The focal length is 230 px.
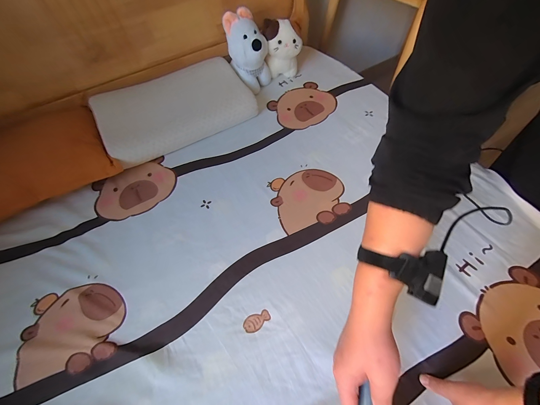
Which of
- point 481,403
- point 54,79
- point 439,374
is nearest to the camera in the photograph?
point 481,403

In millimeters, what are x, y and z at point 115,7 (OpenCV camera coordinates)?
(-406, -512, 615)

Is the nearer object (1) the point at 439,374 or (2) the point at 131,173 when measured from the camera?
(1) the point at 439,374

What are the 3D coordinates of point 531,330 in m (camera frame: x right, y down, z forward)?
(0.495, 0.242, 0.443)

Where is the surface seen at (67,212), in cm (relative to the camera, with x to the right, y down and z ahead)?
(-54.2, 2.6, 62.7)

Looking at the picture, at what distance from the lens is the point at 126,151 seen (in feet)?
2.090

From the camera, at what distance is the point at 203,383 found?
431 mm

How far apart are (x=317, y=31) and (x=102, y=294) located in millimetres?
1245

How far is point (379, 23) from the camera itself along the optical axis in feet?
4.578

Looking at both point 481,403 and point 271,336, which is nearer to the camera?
point 481,403

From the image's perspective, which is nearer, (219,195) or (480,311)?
(480,311)

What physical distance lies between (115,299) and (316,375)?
44.2cm

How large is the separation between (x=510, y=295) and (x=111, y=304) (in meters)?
0.831

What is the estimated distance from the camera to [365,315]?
293mm

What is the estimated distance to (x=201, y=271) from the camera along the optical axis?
54.0 centimetres

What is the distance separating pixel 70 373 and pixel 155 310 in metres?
0.170

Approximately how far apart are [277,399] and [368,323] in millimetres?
265

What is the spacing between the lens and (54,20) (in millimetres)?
578

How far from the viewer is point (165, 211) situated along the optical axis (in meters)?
0.620

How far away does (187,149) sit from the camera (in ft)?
2.435

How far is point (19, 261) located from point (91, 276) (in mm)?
184

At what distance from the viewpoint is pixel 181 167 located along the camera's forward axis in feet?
2.304

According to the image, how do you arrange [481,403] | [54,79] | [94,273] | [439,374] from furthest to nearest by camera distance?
[54,79], [94,273], [439,374], [481,403]
